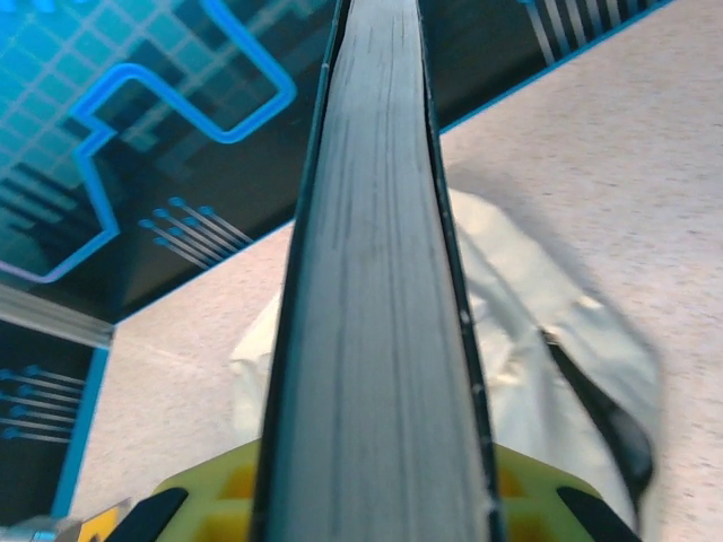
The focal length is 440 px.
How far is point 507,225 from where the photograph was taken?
0.406m

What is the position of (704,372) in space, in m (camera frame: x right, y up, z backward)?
(0.239, -0.068, -0.306)

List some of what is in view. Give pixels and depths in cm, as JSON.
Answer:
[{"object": "bag", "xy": [542, 361], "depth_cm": 33.5}]

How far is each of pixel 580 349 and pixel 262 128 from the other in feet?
1.463

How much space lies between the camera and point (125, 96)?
51.2 centimetres

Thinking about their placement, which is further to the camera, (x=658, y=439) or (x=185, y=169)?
(x=185, y=169)

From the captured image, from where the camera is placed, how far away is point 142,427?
668 mm

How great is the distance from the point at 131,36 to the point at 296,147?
0.714 ft

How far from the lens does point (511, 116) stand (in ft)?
1.676

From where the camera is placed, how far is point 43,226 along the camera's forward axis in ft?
2.193

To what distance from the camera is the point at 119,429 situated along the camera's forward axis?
0.705m

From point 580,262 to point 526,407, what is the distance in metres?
0.149

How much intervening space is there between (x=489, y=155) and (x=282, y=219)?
0.337m

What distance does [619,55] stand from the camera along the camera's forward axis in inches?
18.13

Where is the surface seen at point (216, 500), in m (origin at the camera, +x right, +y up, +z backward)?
(-0.020, -0.031, -0.060)

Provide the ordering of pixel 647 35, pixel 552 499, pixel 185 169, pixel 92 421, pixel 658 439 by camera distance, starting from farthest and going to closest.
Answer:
1. pixel 92 421
2. pixel 185 169
3. pixel 647 35
4. pixel 658 439
5. pixel 552 499

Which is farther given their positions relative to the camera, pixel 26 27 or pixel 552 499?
pixel 26 27

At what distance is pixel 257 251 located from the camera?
0.693m
